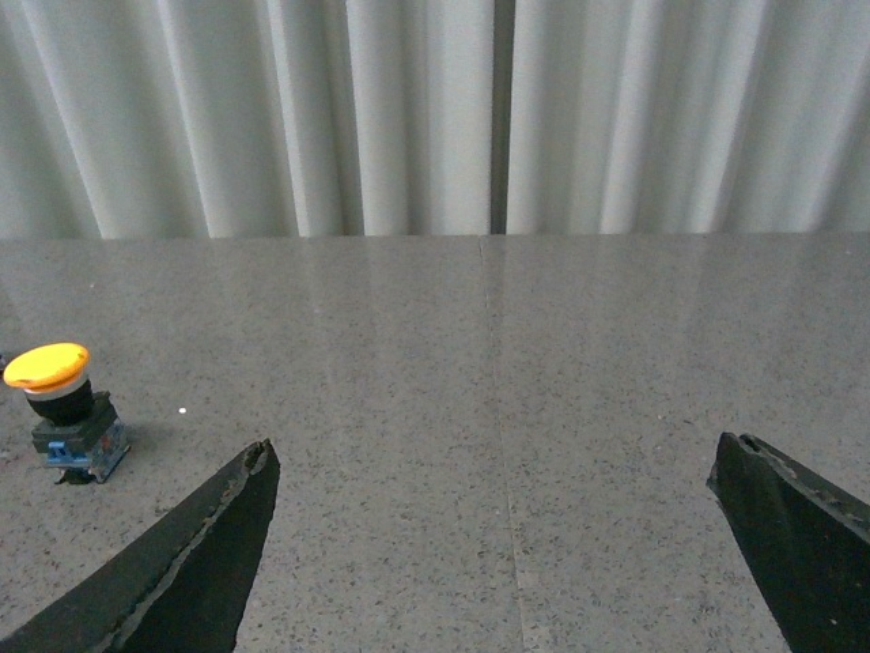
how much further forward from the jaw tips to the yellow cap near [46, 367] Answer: ~16.1 centimetres
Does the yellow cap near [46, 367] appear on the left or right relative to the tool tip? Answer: Left
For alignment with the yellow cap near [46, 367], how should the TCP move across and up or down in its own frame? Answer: Left by 21.5 centimetres, then down by 8.9 centimetres
